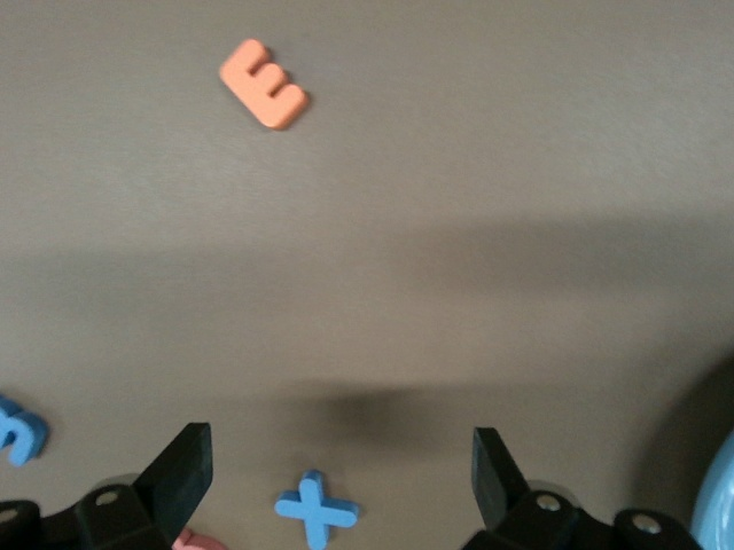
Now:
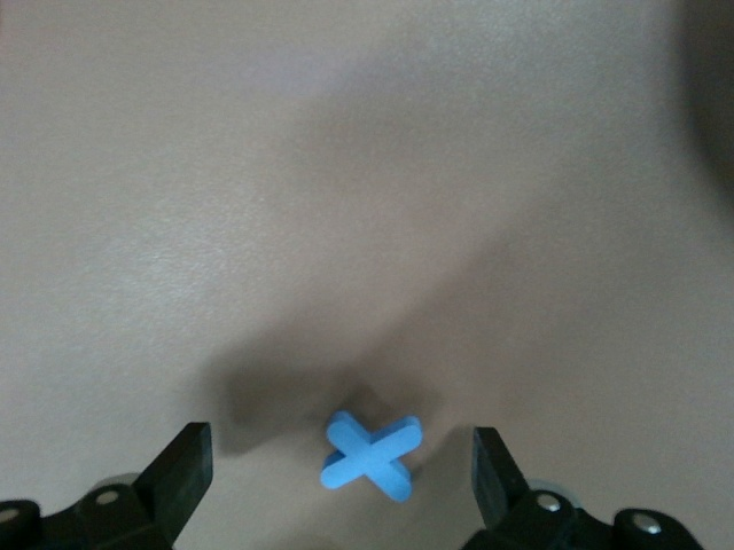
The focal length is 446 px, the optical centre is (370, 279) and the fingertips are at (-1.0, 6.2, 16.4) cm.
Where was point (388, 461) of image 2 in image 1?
[324, 523]
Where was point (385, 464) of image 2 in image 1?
[321, 524]
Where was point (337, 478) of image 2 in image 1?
[286, 510]
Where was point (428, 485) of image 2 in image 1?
out of view
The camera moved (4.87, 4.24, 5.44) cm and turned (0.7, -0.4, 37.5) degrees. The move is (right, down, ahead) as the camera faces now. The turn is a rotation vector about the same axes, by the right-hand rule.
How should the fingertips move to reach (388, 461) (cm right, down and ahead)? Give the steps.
Same point in image 1: (324, 523)
Lens distortion: small
Without the rotation = (324, 523) rotated by (-0.7, 0.4, -37.5) degrees = (487, 506)
Shift in x = 487 - 388 = 99 px
Pixels from centre = 487 - 370 = 117 px
Depth = (focal length * move right - pixels from centre * move ahead) / shift = (446 * 4.87 - 117 * 5.44) / 99 = (2172.02 - 636.48) / 99 = 1535.54 / 99 = 15.5 cm
Right of the camera = (x - centre x) * depth / focal length = (388 - 370) * 15.5 / 446 = 0.6 cm
Down from the camera = (y - centre y) * depth / focal length = (461 - 279) * 15.5 / 446 = 6.3 cm
From the fingertips = (right, down, depth) - fingertips = (0.6, 6.3, 15.5) - (-1.0, 6.2, 16.4) = (1.6, 0.1, -0.9) cm
Would closing now pinch that exact spot? yes
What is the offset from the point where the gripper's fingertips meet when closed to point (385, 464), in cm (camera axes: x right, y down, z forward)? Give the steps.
Same point in image 1: (321, 524)
Lens distortion: small
Without the rotation = (321, 524) rotated by (-0.7, 0.4, -37.5) degrees = (486, 509)
Shift in x = 486 - 385 = 101 px
Pixels from centre = 486 - 370 = 116 px
Depth = (focal length * move right - pixels from centre * move ahead) / shift = (446 * 4.87 - 116 * 5.44) / 101 = (2172.02 - 631.04) / 101 = 1540.98 / 101 = 15.3 cm
Right of the camera = (x - centre x) * depth / focal length = (385 - 370) * 15.3 / 446 = 0.5 cm
Down from the camera = (y - centre y) * depth / focal length = (464 - 279) * 15.3 / 446 = 6.3 cm
From the fingertips = (right, down, depth) - fingertips = (0.5, 6.3, 15.3) - (-1.0, 6.2, 16.4) = (1.5, 0.1, -1.1) cm
Would closing now pinch that exact spot? yes
